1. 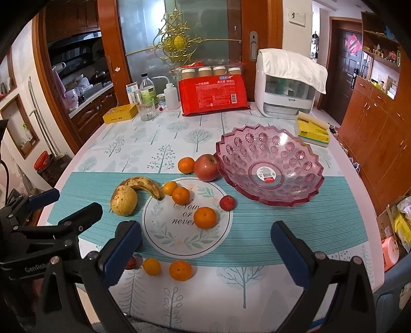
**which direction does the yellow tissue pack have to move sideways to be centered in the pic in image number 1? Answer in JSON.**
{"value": "right"}

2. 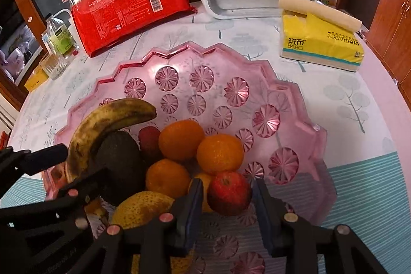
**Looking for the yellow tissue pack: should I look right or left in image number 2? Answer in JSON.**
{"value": "right"}

